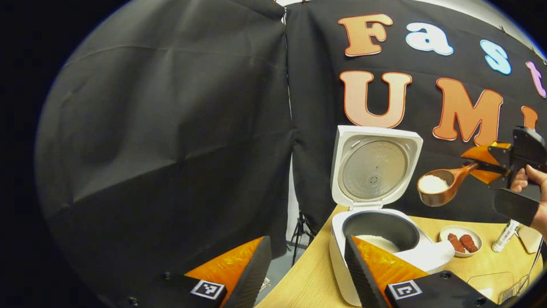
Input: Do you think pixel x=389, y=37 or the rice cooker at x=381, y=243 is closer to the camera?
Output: rice cooker at x=381, y=243
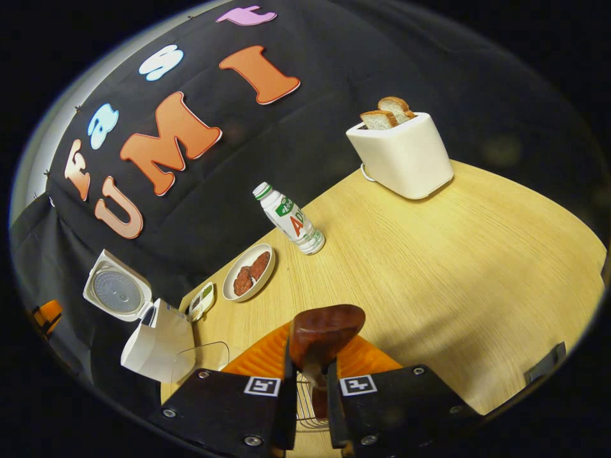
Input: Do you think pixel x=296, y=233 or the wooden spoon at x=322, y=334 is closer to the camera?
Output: wooden spoon at x=322, y=334
